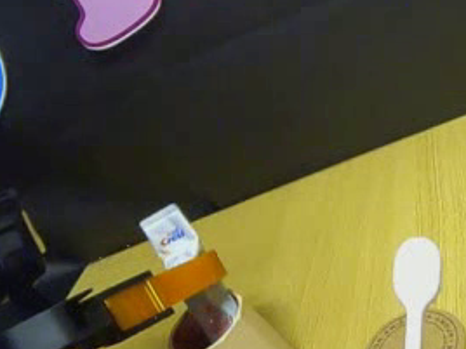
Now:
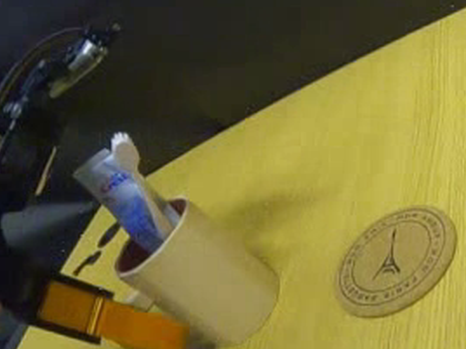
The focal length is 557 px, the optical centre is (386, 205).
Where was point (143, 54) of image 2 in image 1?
[156, 137]
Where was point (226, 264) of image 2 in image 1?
[263, 345]
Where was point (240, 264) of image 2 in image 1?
[274, 346]
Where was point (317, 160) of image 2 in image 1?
[326, 254]
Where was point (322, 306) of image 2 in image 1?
out of view
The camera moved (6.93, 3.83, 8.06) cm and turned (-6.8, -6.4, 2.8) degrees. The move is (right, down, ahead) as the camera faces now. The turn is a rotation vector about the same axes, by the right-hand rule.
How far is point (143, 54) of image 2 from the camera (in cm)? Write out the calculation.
Same point in image 1: (156, 137)
Lens distortion: too large to triangulate
Depth by eye ~ 62.3 cm
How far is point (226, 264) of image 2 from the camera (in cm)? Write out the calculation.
Same point in image 1: (263, 345)
Lens distortion: too large to triangulate
Depth by eye ~ 37.0 cm
